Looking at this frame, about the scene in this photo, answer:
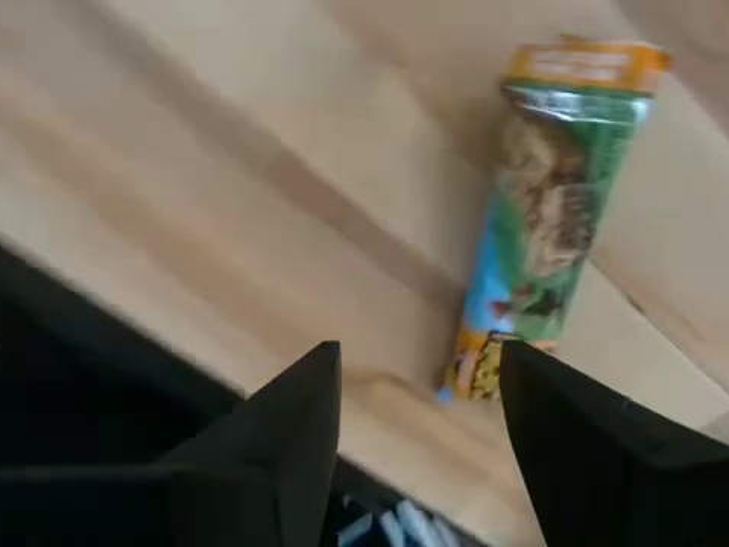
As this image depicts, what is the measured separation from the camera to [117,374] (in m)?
0.208

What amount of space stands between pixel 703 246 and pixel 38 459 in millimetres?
296

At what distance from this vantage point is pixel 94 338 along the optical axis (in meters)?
0.198

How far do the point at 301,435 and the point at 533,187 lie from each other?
0.322 feet

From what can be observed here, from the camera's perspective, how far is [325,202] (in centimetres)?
16.2

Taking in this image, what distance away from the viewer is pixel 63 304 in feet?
0.626

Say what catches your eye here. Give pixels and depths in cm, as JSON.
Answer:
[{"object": "green-yellow granola bar", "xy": [547, 228], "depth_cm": 14.3}]

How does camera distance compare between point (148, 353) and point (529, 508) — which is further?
point (529, 508)

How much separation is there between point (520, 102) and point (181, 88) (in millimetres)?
97

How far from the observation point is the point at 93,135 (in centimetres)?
15.6

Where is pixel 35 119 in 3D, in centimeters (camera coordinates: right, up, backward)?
(-10.3, 4.8, -15.5)

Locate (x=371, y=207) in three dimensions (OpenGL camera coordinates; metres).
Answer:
(0.002, 0.021, -0.162)

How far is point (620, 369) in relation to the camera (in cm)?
18.9

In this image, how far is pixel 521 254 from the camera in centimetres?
14.8

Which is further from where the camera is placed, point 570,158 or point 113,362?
point 113,362

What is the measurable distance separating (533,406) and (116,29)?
0.146 m

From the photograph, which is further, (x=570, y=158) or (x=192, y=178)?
(x=192, y=178)

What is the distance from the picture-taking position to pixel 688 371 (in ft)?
0.613
